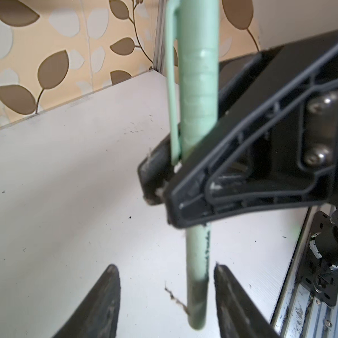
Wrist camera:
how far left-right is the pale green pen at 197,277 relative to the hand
Right 13 millimetres
